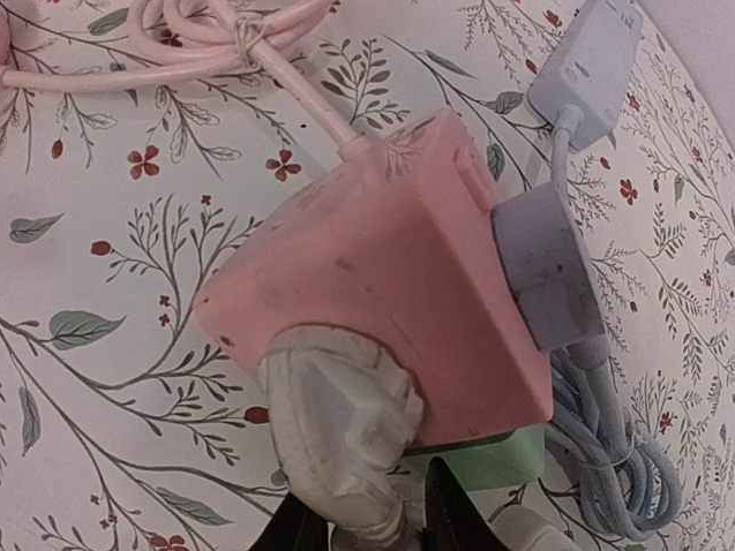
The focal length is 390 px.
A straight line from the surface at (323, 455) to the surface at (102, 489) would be 111 millimetres long.
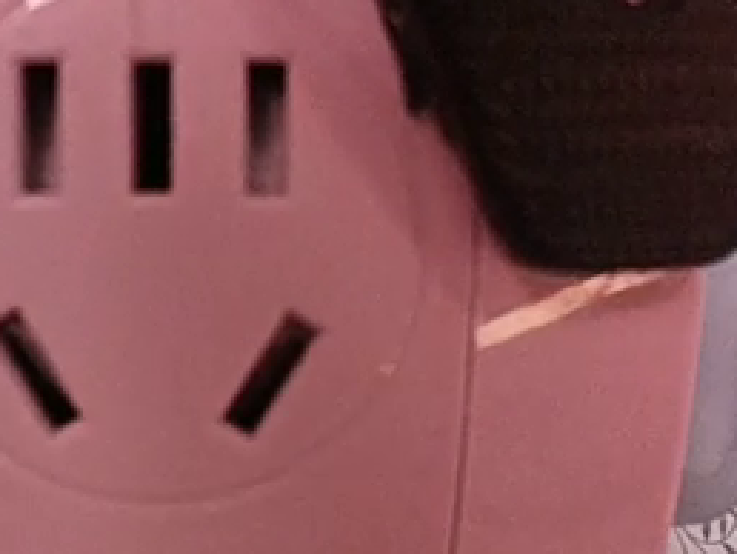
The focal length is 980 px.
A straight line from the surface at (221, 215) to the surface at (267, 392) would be 10 millimetres long.
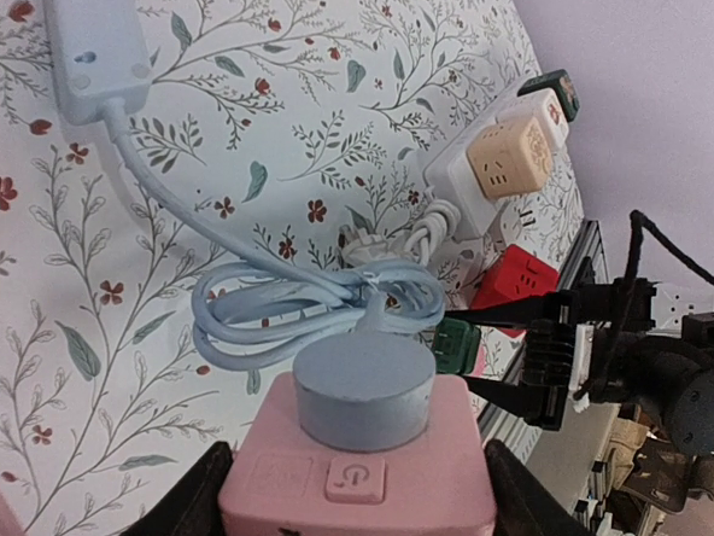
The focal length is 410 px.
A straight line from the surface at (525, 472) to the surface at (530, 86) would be 462 millimetres long.
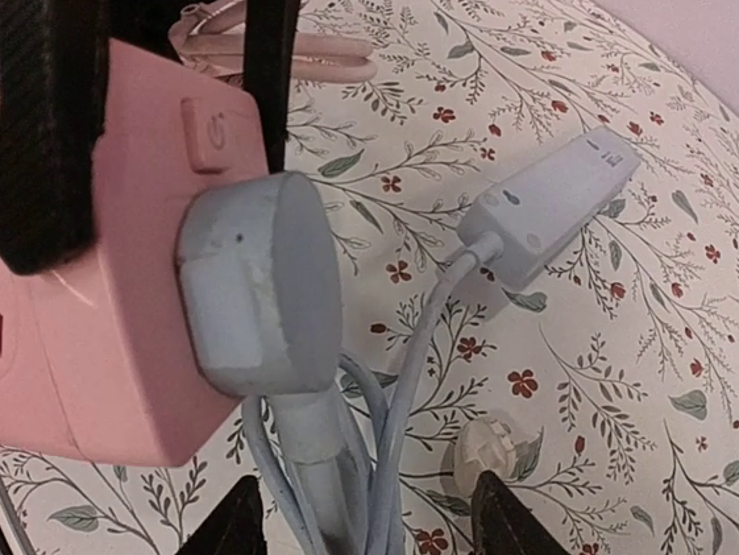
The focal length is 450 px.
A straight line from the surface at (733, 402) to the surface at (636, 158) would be 184 millimetres long.
